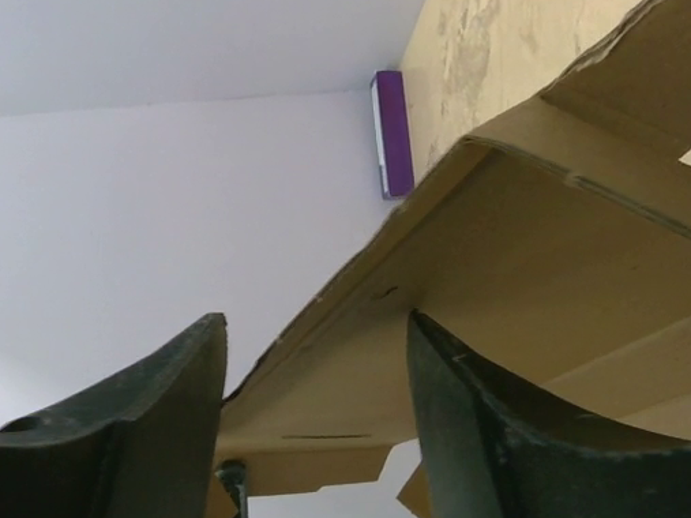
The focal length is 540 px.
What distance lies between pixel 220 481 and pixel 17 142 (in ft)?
2.400

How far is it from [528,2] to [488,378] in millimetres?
430

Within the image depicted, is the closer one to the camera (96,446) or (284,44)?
(96,446)

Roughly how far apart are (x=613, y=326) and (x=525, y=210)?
0.237 feet

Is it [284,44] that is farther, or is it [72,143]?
[72,143]

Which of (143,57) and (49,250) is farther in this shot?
(49,250)

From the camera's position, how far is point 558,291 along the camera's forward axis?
0.518 ft

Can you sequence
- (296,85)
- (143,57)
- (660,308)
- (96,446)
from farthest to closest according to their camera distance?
(296,85) > (143,57) > (660,308) > (96,446)

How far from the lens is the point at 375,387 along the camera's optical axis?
20.5cm

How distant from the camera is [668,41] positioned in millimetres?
110

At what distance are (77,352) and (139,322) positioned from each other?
95mm

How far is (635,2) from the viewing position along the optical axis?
32.3 centimetres

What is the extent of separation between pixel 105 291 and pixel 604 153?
76.5cm

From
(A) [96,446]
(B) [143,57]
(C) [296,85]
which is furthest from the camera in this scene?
(C) [296,85]

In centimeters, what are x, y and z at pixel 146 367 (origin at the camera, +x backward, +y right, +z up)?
(-10.0, -3.8, -2.1)

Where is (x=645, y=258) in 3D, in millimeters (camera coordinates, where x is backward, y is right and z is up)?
(-147, 81, 0)

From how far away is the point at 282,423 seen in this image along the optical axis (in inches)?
8.54

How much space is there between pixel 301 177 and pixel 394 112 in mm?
171

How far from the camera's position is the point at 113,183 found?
0.789 metres

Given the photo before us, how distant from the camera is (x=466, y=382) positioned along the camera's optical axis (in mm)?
95

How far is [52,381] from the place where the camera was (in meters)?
0.726

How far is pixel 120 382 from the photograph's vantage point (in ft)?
0.304

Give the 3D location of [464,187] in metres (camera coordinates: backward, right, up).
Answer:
(-0.117, 0.025, 0.015)
